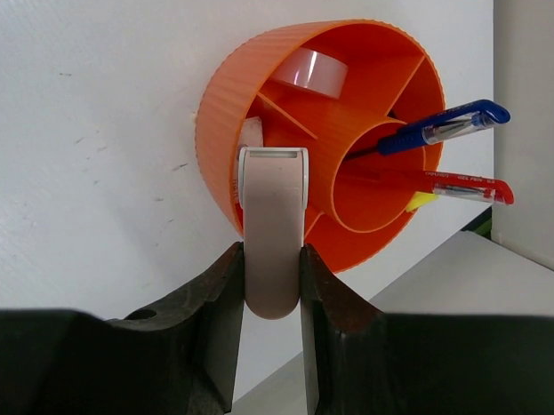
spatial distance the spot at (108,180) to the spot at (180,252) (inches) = 3.1
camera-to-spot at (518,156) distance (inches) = 15.8
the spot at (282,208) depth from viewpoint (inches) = 5.1
